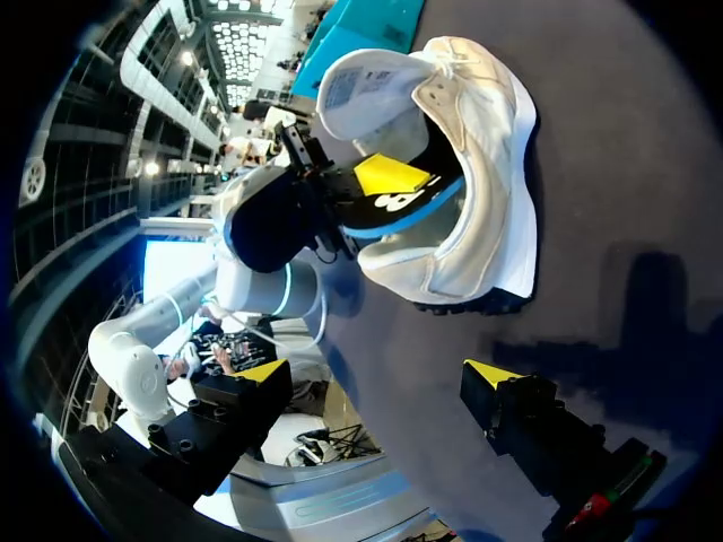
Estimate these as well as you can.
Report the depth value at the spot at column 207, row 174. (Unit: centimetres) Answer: 468.7 cm
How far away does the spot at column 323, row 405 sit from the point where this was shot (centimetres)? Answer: 270.1 cm
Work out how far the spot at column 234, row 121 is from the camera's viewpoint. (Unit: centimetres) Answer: 459.1 cm
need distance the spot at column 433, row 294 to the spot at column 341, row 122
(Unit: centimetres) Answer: 13.4 cm
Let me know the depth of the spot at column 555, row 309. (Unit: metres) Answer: 0.139 m
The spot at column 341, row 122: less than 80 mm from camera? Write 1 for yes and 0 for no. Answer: 0
